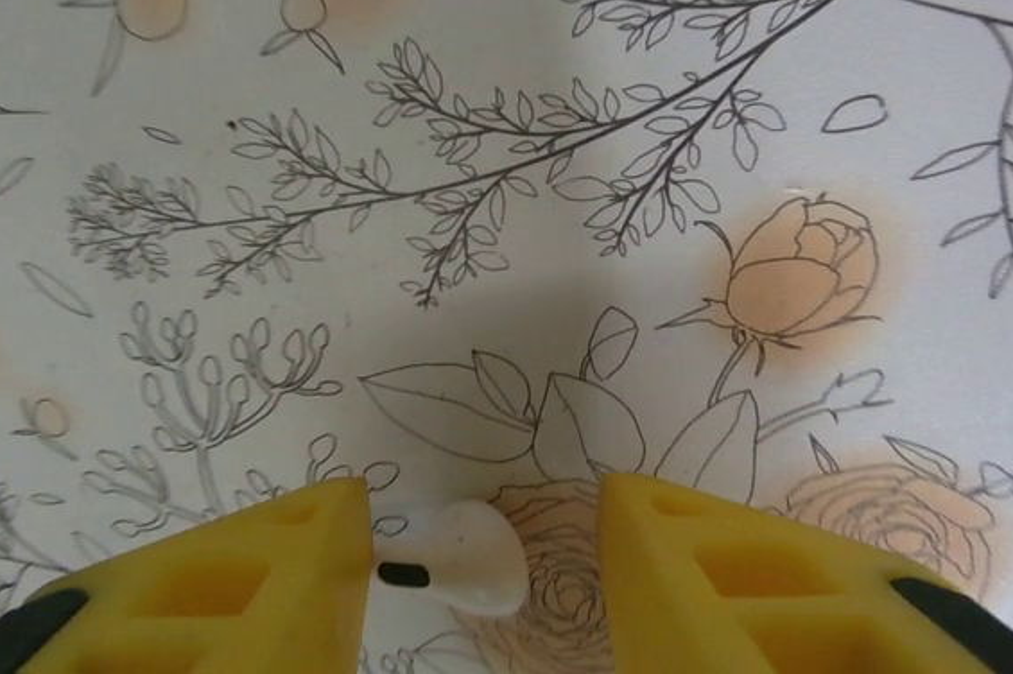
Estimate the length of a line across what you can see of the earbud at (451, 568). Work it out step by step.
Actual span ~ 1.5 cm
Edges: (451, 504), (451, 604)
Span in pixels = 604 - 504 = 100 px
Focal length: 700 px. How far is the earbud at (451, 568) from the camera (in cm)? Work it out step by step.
Depth = focal length * actual span / span in pixels = 700 * 1.5 / 100 = 10.5 cm
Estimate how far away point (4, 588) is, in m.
0.127
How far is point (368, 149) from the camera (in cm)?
9.4
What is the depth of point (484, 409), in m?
0.099
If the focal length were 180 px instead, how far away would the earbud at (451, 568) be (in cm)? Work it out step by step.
Depth = focal length * actual span / span in pixels = 180 * 1.5 / 100 = 2.7 cm
